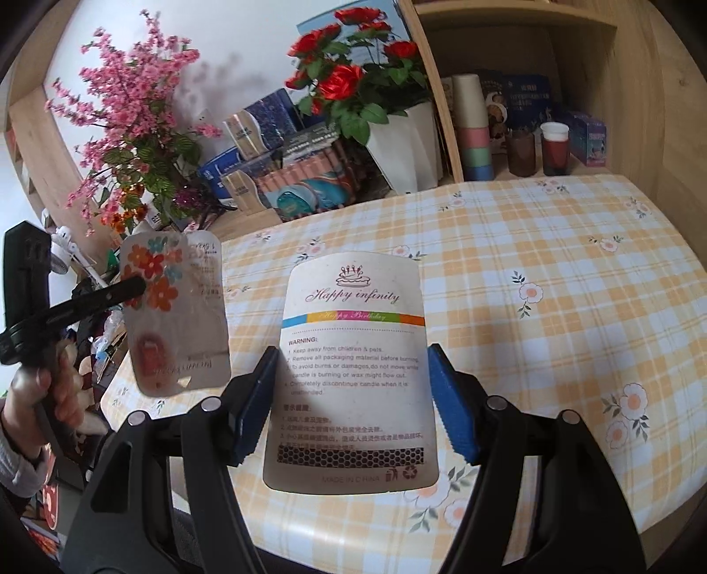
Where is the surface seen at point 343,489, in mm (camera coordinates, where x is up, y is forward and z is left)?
(-73, 76, 4)

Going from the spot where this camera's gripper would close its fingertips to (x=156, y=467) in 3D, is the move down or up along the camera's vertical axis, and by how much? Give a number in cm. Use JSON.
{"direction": "down", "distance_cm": 1.9}

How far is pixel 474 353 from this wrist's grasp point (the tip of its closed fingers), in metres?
0.17

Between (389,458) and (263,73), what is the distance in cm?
99.9

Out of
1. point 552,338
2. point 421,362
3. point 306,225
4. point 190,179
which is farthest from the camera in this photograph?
point 190,179

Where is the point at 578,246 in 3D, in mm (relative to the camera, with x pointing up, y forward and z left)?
(50, 276, -307)

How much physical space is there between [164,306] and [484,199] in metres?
0.49

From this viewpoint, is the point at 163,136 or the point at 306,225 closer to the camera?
the point at 306,225

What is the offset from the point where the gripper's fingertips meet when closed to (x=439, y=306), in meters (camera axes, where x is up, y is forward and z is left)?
(0.010, 0.174, -0.098)

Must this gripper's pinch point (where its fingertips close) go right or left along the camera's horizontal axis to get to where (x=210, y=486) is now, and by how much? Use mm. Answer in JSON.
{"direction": "left", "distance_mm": 34}

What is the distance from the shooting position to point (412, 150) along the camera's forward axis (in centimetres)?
47.7

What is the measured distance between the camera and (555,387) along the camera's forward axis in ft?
0.61

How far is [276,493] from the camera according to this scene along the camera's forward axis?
20.3 centimetres

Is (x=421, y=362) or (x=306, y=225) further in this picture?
(x=306, y=225)

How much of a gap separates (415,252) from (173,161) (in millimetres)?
1064

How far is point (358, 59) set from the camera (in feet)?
1.44

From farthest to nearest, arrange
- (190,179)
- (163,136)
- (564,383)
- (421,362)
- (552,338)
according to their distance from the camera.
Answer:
(190,179) → (163,136) → (552,338) → (564,383) → (421,362)

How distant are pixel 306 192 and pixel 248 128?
336 mm

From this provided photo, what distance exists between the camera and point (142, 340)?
0.642ft

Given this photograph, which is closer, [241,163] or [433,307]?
[433,307]

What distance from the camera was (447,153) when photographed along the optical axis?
0.47m

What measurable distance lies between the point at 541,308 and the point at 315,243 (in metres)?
0.39

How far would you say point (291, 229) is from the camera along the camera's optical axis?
58.3cm

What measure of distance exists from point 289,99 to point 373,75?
0.38 m

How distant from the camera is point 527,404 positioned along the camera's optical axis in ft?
0.62

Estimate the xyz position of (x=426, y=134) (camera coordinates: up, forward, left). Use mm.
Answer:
(290, 460, -140)

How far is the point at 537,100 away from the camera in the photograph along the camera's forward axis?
482 millimetres
